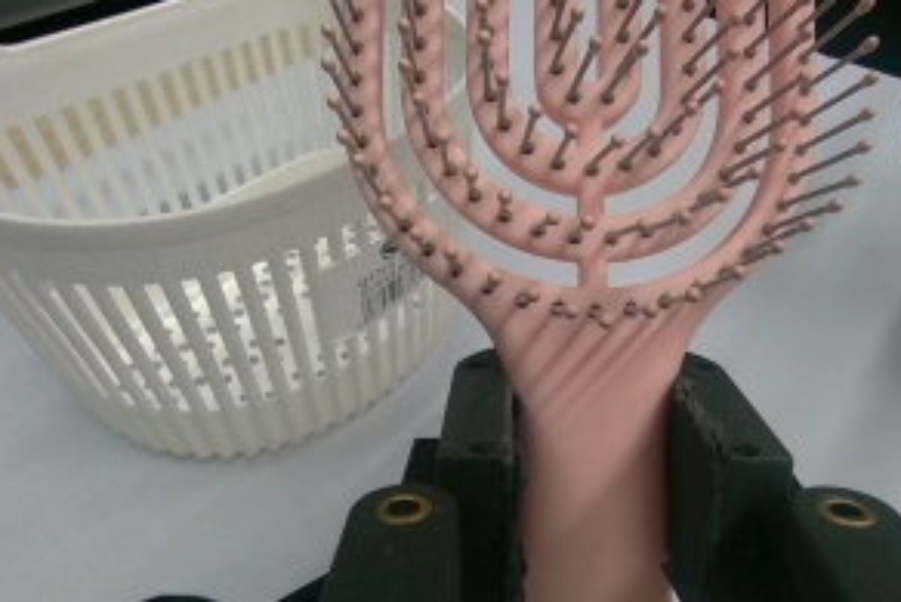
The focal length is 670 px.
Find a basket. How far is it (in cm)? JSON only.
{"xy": [112, 152], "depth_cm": 21.8}
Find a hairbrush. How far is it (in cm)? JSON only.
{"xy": [590, 334], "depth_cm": 8.1}
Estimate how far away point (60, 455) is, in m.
0.217
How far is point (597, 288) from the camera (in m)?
0.080
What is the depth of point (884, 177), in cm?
36.7
